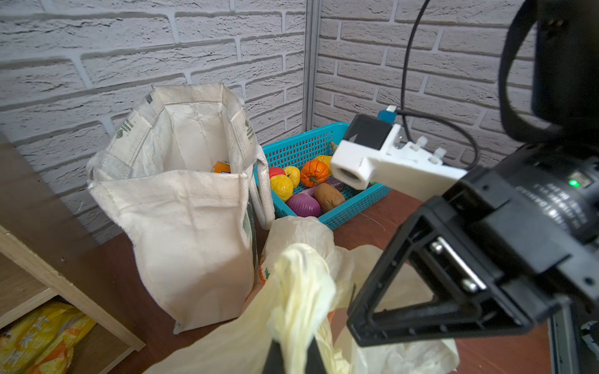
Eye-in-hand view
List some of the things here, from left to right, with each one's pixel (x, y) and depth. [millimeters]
1. wooden shelf: [100, 351]; 290 mm
2. yellow snack package: [220, 167]; 450 mm
3. yellow toy lemon: [282, 185]; 442 mm
4. yellow toy lemon: [293, 173]; 535 mm
5. purple toy onion: [302, 204]; 446 mm
6. orange toy pumpkin: [315, 172]; 535 mm
7. brown toy potato: [328, 198]; 456 mm

